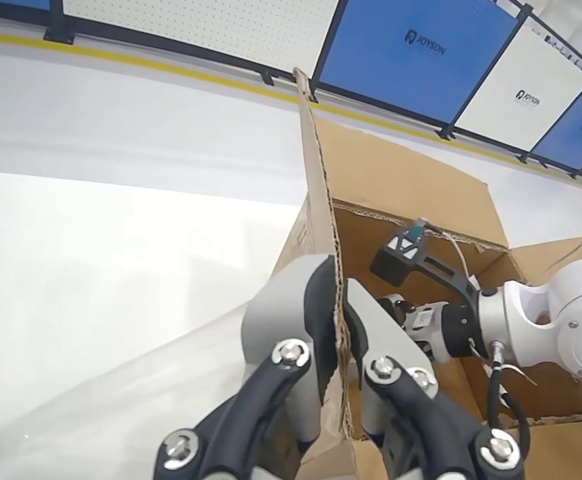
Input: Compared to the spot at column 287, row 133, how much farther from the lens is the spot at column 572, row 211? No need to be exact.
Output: Roughly 106cm
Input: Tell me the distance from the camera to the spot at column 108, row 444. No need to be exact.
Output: Roughly 28cm
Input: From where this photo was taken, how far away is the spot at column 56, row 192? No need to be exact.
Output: Roughly 45cm
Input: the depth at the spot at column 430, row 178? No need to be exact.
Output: Roughly 42cm
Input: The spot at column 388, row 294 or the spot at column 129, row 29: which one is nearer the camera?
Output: The spot at column 388, row 294
